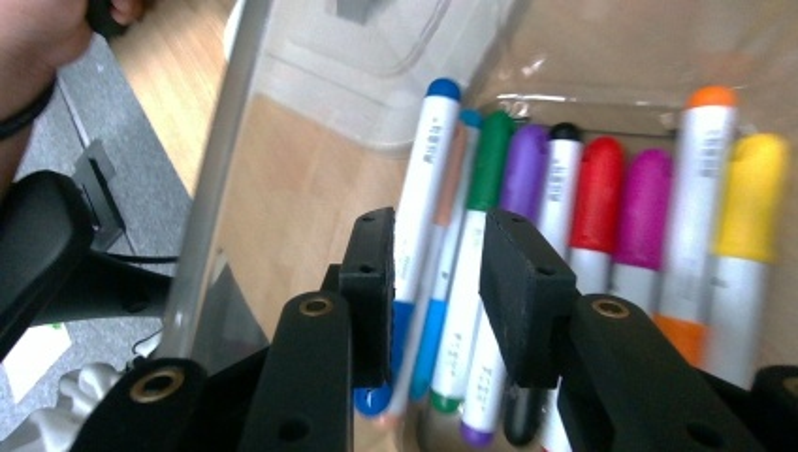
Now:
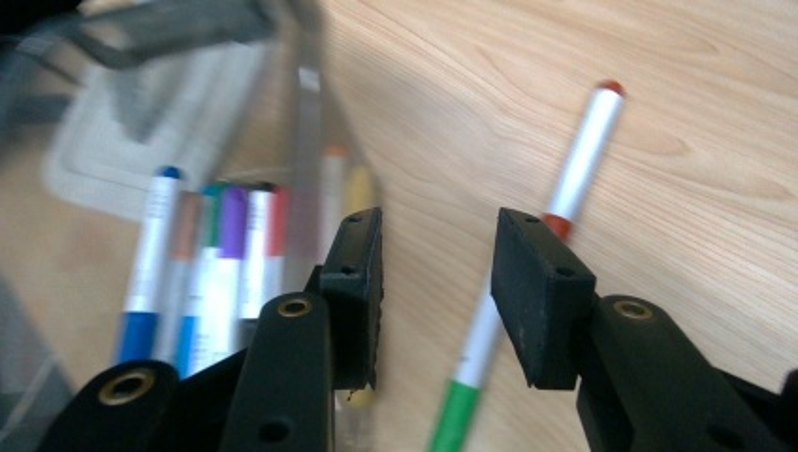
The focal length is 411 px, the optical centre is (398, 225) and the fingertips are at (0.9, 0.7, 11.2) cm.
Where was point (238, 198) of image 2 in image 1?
[537, 148]
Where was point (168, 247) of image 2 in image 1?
[434, 207]
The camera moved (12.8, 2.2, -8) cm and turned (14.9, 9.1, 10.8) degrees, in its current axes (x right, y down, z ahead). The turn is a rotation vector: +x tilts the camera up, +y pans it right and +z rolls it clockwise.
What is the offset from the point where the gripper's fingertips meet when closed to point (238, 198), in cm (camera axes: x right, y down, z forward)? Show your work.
In image 1: (537, 148)
Lens distortion: small
With the camera's turn undone = (537, 148) rotated by (-14.9, -9.1, -10.8) degrees = (459, 239)
Parallax in x = 459 - 238 = 221 px
Pixels from centre = 459 - 398 = 61 px
Depth = (focal length * move right - pixels from centre * move ahead) / parallax = (411 * 12.8 - 61 * (-8)) / 221 = (5260.8 - (-488)) / 221 = 5748.8 / 221 = 26.0 cm
Right of the camera = (x - centre x) * depth / focal length = (238 - 398) * 26.0 / 411 = -10.1 cm
Down from the camera = (y - centre y) * depth / focal length = (198 - 225) * 26.0 / 411 = -1.7 cm
Offset = (right, down, depth) - fingertips = (-10.1, -1.7, 26.0) - (0.9, 0.7, 11.2) = (-11.0, -2.4, 14.8) cm
Between the fingers? no
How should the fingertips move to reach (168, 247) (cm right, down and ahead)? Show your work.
In image 1: (434, 207)
Lens distortion: small
With the camera's turn undone = (434, 207) rotated by (-14.9, -9.1, -10.8) degrees = (375, 314)
Parallax in x = 375 - 168 = 207 px
Pixels from centre = 375 - 398 = -23 px
Depth = (focal length * move right - pixels from centre * move ahead) / parallax = (411 * 12.8 - (-23) * (-8)) / 207 = (5260.8 - 184) / 207 = 5076.8 / 207 = 24.5 cm
Right of the camera = (x - centre x) * depth / focal length = (168 - 398) * 24.5 / 411 = -13.7 cm
Down from the camera = (y - centre y) * depth / focal length = (247 - 225) * 24.5 / 411 = 1.3 cm
Offset = (right, down, depth) - fingertips = (-13.7, 1.3, 24.5) - (0.9, 0.7, 11.2) = (-14.6, 0.6, 13.3) cm
Between the fingers? no
